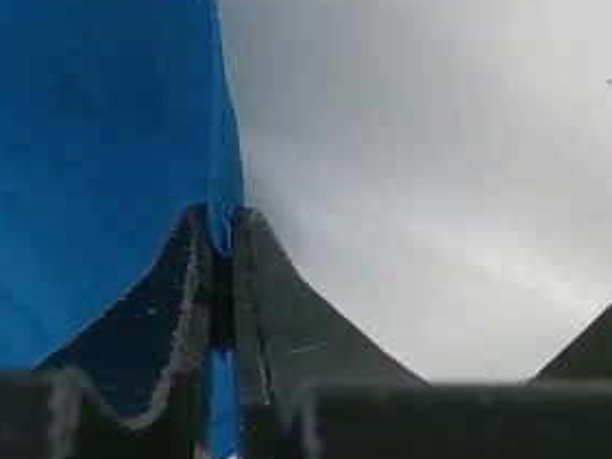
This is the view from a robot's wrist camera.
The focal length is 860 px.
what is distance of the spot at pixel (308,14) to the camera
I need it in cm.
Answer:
16.6
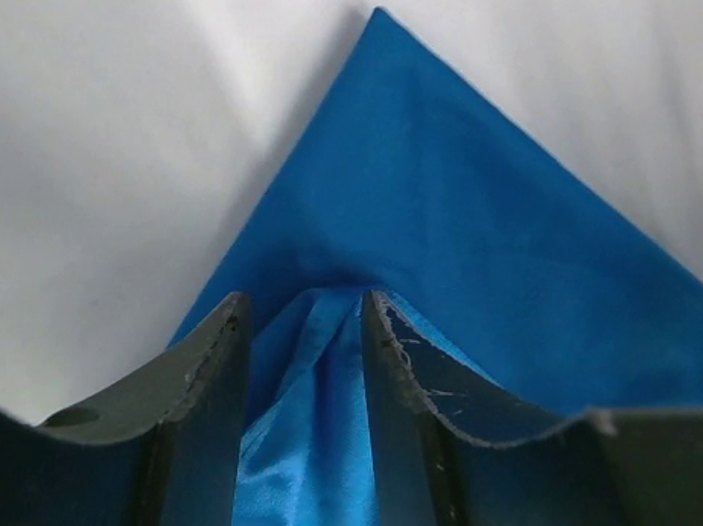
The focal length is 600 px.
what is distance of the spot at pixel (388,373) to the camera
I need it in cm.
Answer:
10.6
